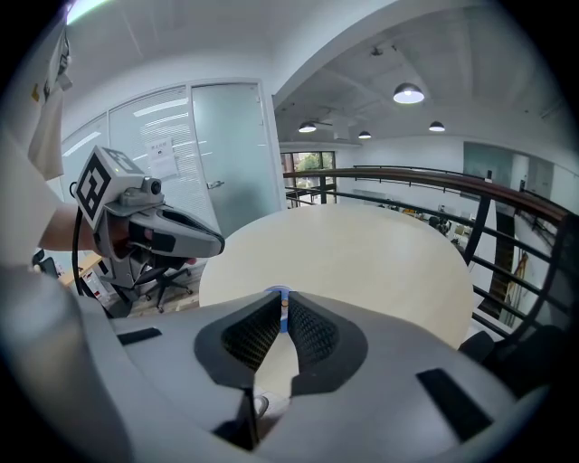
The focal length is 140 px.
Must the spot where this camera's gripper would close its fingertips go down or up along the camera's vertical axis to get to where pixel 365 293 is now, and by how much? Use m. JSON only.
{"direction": "down", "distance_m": 0.110}

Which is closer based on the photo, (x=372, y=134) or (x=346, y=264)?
(x=346, y=264)

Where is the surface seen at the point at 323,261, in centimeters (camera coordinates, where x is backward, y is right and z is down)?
(-43.6, 11.6, 11.2)

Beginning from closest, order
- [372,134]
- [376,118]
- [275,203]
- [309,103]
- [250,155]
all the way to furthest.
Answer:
[250,155] → [275,203] → [309,103] → [376,118] → [372,134]

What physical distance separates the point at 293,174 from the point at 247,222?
3.222 feet

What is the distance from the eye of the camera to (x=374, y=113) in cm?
419.4

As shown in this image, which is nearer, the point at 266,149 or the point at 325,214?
the point at 325,214

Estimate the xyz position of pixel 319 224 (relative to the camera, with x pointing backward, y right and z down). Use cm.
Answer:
(-70.5, 16.6, -1.6)

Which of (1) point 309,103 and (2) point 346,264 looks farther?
(1) point 309,103

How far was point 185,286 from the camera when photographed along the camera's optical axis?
57.41 inches

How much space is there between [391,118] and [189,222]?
762.7 cm

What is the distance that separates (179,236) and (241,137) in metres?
1.971

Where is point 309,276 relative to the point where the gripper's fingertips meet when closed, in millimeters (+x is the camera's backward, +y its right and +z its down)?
(-280, 71, 90)

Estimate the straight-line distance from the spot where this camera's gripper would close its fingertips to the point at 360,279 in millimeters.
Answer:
319

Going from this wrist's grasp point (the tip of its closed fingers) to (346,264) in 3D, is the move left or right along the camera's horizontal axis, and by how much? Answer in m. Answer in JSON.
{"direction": "right", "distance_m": 0.192}

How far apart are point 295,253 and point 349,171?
100.7cm

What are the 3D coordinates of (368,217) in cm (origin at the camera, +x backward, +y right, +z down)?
(-69.5, 44.7, -5.7)

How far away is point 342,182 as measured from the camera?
703.7cm

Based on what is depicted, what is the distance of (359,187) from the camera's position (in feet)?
23.993

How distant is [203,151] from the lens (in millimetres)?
1416

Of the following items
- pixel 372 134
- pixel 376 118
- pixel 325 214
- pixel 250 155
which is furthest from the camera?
pixel 372 134

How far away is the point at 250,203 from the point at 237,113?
1.262 metres

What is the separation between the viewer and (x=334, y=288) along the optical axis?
33.0 cm

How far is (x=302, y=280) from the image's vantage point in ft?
1.221

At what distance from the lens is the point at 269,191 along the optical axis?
2023mm

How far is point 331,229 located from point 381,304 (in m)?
0.420

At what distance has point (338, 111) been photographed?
4.216m
